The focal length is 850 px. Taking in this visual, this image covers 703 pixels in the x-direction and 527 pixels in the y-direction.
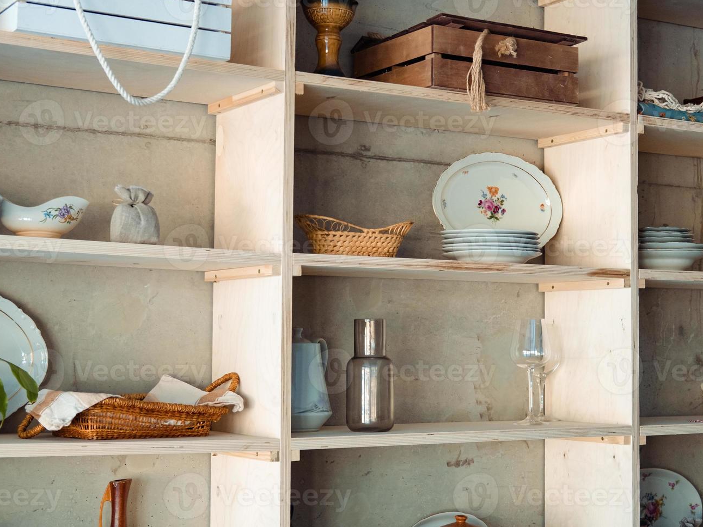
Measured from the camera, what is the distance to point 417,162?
238 cm

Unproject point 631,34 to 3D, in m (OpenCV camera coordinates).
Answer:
(0.76, -0.62, 2.28)

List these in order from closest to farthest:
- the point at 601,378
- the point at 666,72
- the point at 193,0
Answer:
1. the point at 193,0
2. the point at 601,378
3. the point at 666,72

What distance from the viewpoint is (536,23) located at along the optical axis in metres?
2.56

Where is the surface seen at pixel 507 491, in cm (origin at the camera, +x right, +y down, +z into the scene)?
(45, 65, 241)

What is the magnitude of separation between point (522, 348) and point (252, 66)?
3.25 ft

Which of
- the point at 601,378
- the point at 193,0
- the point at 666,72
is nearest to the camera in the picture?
the point at 193,0

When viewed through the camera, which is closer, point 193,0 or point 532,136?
point 193,0

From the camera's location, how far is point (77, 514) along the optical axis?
195 cm

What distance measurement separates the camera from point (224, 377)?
1.98 metres

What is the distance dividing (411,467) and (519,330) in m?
0.48

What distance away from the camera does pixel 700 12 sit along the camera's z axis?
2.65 meters

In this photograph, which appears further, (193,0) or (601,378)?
(601,378)

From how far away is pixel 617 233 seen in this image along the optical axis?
2.27 metres

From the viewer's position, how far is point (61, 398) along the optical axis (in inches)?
68.1

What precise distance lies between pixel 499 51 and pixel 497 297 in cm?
72

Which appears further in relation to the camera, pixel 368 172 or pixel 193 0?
pixel 368 172

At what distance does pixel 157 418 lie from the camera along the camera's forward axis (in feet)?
5.85

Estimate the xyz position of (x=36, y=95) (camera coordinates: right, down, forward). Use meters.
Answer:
(-0.73, -0.39, 1.98)

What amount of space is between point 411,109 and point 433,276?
1.43 feet

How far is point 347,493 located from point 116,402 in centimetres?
75

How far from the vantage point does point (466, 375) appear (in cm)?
239

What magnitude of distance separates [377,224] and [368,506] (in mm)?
754
